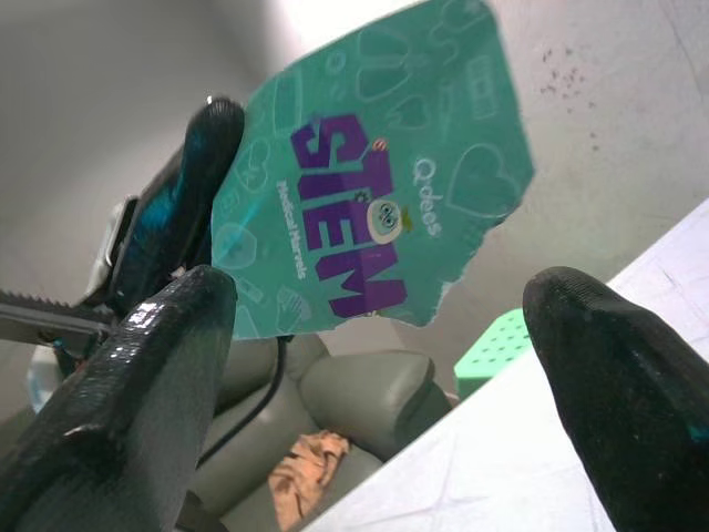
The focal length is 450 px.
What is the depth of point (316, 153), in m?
0.111
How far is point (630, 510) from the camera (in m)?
0.068
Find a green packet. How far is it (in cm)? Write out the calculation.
Pixel: (382, 155)
Edge pixels: (330, 44), (398, 319)
Span in the image = sqrt((398 - 330)^2 + (319 - 44)^2) = 283 px
Real span ≈ 7.2 cm
Distance from the camera = focal length * real span / span in the image = 450 * 7.2 / 283 = 11.4 cm
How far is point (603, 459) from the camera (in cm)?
7.4
